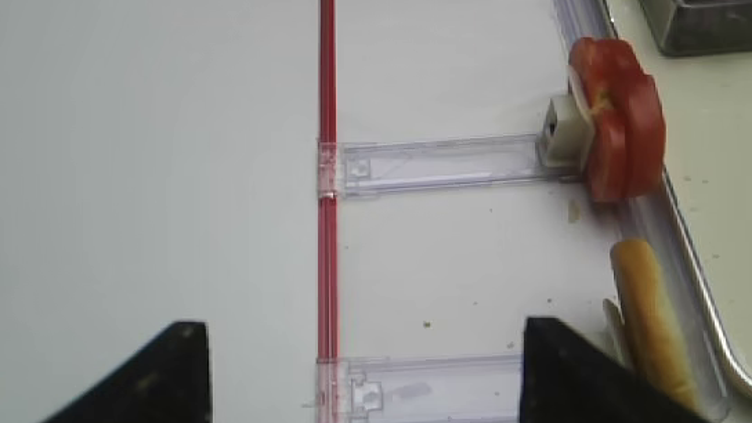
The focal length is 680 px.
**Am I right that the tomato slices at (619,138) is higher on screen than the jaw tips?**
Yes.

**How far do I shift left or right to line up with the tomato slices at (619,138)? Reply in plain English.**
To line the gripper up with the tomato slices at (619,138), it needs to move 12.8 centimetres to the right.

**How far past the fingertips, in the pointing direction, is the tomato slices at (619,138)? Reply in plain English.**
Depth-wise, along the approach, the tomato slices at (619,138) lies in front of the fingers by 21.8 centimetres.

